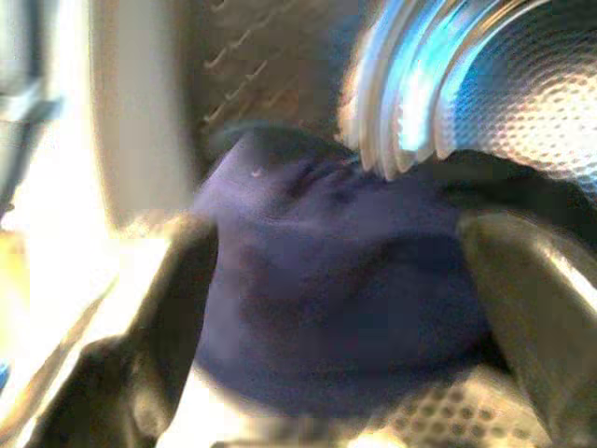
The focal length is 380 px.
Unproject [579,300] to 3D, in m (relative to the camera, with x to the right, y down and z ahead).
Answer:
(0.048, 0.014, 0.064)

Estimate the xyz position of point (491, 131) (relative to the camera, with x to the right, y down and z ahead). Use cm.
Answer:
(28.7, -13.2, 56.0)

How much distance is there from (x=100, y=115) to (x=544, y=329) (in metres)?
0.255

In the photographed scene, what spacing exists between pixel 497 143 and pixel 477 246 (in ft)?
1.775

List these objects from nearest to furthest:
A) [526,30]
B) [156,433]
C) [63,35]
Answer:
[156,433], [63,35], [526,30]

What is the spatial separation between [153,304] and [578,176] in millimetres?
578

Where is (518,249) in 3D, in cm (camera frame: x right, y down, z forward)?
(4.5, 0.6, 7.7)

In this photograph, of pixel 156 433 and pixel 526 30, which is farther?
pixel 526 30

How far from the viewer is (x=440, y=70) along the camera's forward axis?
565 mm

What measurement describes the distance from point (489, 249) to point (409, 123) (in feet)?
1.793

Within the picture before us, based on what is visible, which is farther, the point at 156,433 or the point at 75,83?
the point at 75,83

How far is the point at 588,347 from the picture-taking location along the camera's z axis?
0.204 feet

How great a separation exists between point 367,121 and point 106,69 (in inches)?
16.74

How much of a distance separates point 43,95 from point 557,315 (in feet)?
0.942

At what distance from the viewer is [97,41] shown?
229 millimetres

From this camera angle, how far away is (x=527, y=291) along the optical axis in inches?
2.97

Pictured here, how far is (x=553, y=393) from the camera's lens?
0.231 ft

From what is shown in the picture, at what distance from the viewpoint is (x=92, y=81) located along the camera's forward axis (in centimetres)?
23.2

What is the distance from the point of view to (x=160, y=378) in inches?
2.66

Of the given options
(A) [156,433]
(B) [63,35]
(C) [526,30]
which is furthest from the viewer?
(C) [526,30]

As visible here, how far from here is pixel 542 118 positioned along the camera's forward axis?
0.522 metres

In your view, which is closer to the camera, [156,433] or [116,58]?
[156,433]

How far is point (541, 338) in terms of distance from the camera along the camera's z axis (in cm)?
7.3
